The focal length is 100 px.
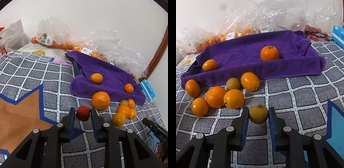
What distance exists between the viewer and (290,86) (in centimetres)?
17.7

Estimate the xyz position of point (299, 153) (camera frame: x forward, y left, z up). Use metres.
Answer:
(0.048, -0.025, -0.043)

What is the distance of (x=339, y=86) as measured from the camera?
0.470 ft

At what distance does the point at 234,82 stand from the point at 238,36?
292 millimetres

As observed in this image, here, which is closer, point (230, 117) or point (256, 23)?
point (230, 117)

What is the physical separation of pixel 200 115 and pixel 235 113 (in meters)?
0.065

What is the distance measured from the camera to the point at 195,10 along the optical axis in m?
0.374

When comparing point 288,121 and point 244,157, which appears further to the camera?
point 288,121

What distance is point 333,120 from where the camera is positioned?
0.360ft

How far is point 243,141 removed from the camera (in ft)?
0.220

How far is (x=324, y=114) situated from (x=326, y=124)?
0.056 feet

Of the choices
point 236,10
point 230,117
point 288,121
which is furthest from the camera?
point 236,10

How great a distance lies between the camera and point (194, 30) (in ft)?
1.094

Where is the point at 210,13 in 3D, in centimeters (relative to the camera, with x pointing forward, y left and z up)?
(40.2, 27.1, 39.3)

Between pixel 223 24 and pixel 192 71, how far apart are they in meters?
0.313

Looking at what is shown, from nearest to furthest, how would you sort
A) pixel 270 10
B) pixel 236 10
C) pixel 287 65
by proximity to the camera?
pixel 287 65, pixel 270 10, pixel 236 10

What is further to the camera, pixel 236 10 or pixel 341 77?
pixel 236 10

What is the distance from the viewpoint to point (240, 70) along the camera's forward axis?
0.610 ft

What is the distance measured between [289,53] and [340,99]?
174 mm

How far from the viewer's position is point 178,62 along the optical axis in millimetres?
491

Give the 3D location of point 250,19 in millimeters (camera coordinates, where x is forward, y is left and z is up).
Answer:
(386, 42, 294)

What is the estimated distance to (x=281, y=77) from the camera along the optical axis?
194 mm

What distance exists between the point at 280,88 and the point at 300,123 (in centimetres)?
7.6
